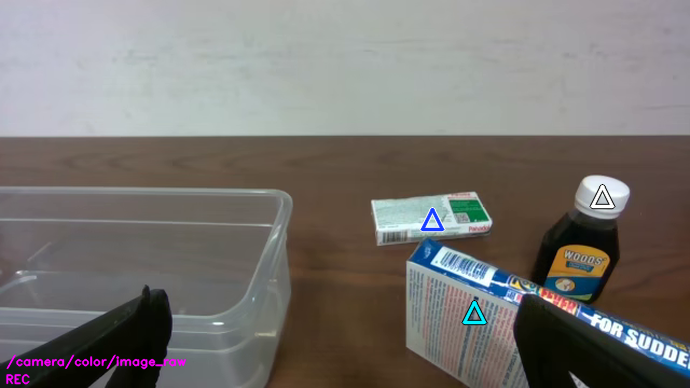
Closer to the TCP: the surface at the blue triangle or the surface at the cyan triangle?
Of the surface at the blue triangle and the surface at the cyan triangle, the one with less distance to the fingertips is the surface at the cyan triangle.
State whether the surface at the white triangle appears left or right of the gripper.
In this image, the surface at the white triangle sits on the gripper's right.
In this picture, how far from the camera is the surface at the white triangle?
Measured from the camera, the surface at the white triangle is 24.2 cm away.
